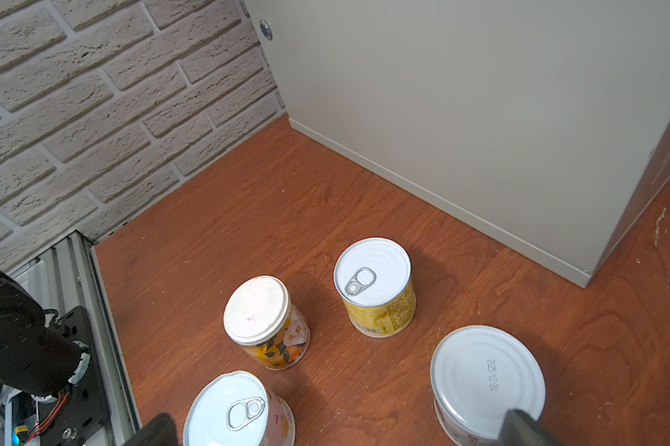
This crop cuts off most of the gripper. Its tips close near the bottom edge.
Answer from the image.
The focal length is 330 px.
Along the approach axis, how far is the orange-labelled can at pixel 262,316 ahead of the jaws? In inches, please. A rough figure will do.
Roughly 7 in.

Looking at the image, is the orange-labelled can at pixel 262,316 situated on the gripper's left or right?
Left, judging by the image.

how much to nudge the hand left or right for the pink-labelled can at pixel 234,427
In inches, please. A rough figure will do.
3 in to the left, more or less.

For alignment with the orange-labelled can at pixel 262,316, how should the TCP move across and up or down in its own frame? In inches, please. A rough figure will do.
Move the gripper 3 in to the left and 4 in down.

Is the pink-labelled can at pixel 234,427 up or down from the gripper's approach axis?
In gripper coordinates, the vertical direction toward the pink-labelled can at pixel 234,427 is down.

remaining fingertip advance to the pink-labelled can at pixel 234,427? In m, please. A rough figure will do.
Estimated 0.11 m.

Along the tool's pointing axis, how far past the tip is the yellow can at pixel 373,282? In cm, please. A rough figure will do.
20 cm.

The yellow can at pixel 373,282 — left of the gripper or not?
Nope

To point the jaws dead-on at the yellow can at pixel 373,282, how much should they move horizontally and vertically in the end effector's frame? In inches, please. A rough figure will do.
Aligning the claw with the yellow can at pixel 373,282 in the tool frame takes 1 in to the right and 3 in down.

